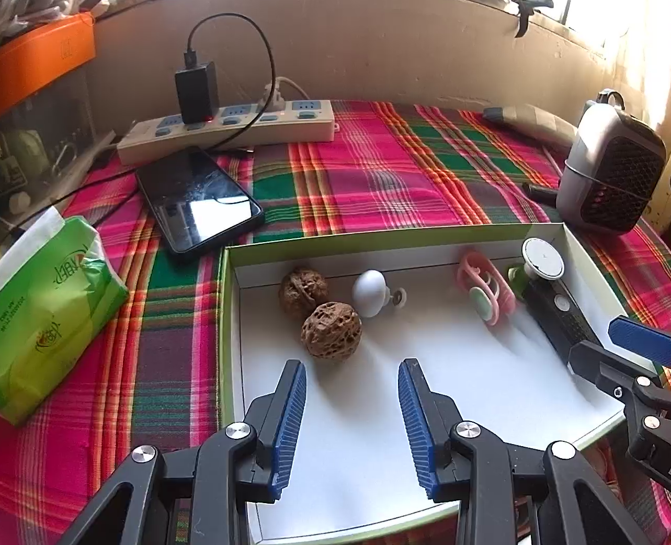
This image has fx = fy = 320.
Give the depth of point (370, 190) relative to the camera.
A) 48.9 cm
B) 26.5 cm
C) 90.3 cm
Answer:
B
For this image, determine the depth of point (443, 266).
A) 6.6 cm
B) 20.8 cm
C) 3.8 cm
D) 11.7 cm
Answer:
B
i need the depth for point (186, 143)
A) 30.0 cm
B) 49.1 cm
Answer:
A
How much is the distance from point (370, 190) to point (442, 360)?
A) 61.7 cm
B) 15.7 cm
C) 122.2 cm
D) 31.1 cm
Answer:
B
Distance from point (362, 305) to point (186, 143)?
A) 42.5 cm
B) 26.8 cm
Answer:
B
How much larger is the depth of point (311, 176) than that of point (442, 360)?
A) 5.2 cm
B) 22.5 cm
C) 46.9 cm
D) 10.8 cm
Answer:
D
